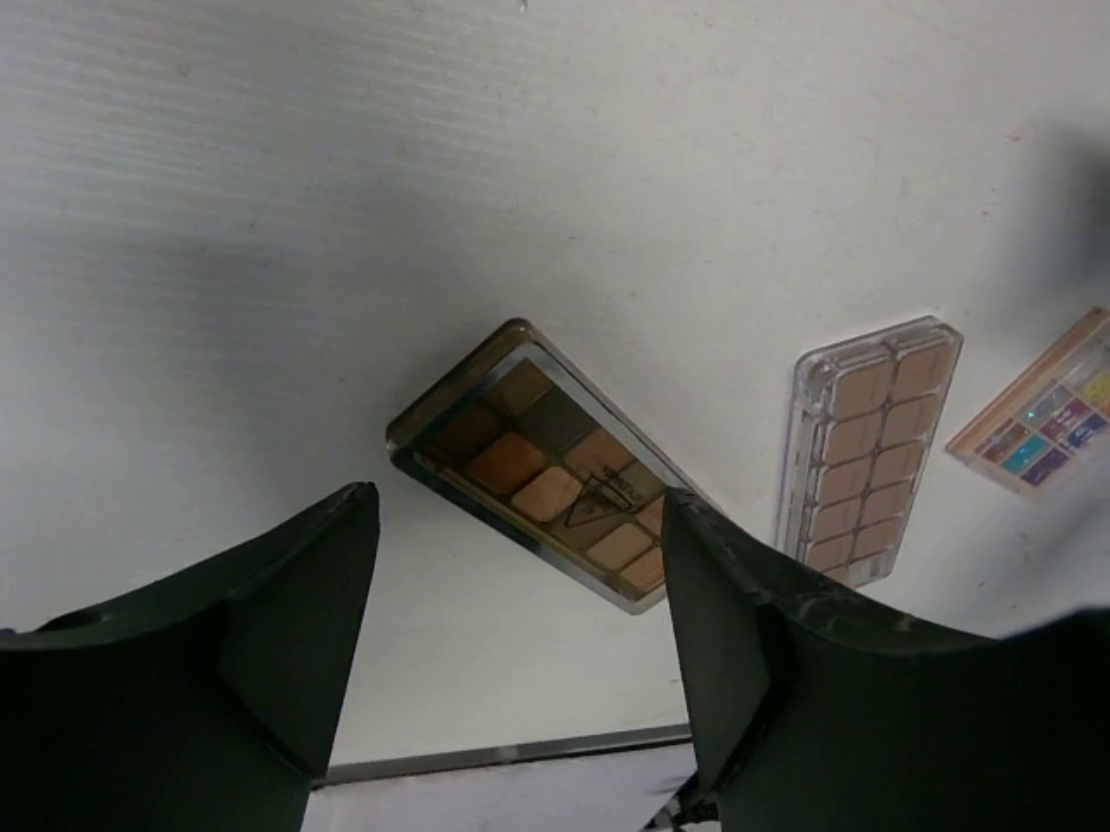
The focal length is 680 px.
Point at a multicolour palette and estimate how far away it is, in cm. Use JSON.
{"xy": [514, 437], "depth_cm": 19.5}
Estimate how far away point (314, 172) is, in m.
0.14
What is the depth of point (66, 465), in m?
0.17
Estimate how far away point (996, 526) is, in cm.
31.6
